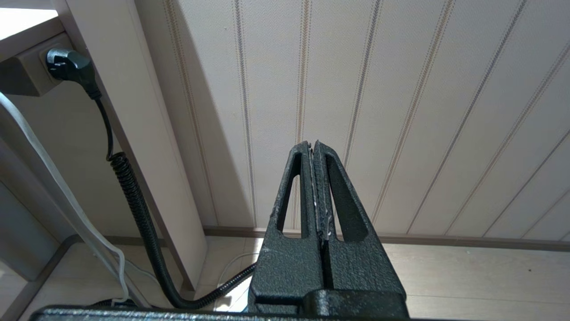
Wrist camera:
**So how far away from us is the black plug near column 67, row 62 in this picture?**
33.0 centimetres or so.

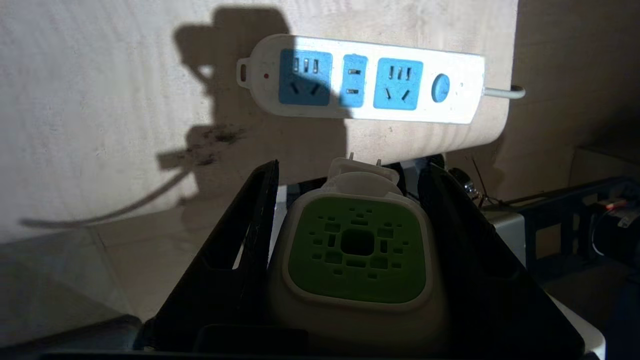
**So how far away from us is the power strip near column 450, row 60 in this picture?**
23.7 centimetres or so.

